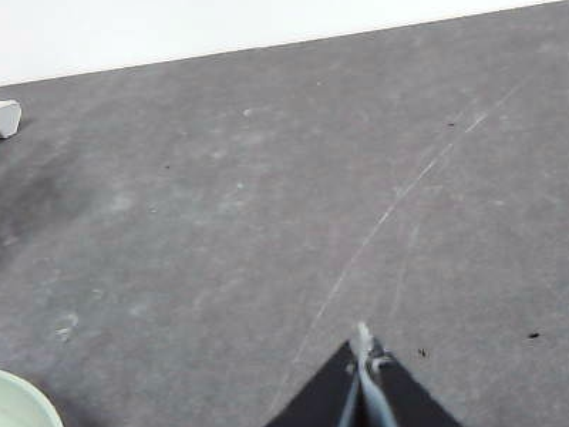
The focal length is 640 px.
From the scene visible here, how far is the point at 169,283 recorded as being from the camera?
0.38m

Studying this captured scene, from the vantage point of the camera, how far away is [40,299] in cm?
39.5

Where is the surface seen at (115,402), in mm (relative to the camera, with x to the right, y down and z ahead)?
(-78, 88, 310)

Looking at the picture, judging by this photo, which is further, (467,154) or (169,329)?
(467,154)

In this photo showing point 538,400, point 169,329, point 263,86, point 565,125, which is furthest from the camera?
point 263,86

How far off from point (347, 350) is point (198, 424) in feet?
0.61

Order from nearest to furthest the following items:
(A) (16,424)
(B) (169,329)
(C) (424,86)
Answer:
(A) (16,424)
(B) (169,329)
(C) (424,86)

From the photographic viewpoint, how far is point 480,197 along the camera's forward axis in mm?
399

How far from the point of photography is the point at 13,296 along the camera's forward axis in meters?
0.40

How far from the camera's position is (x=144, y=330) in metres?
0.35

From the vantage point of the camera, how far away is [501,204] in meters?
0.39

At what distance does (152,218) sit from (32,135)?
0.806 feet

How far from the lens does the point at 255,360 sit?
1.026 feet

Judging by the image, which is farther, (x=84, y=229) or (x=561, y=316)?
(x=84, y=229)

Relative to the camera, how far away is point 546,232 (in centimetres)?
35.3

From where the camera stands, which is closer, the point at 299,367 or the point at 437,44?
the point at 299,367

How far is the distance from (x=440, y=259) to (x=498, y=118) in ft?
0.62

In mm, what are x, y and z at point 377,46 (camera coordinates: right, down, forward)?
(101, -182, 697)

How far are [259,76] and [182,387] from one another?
0.43 metres

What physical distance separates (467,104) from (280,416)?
0.47 m

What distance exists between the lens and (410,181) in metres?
0.43

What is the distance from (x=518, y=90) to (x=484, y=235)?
0.22 m

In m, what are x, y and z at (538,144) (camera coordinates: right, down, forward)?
(0.181, -0.050, 0.443)
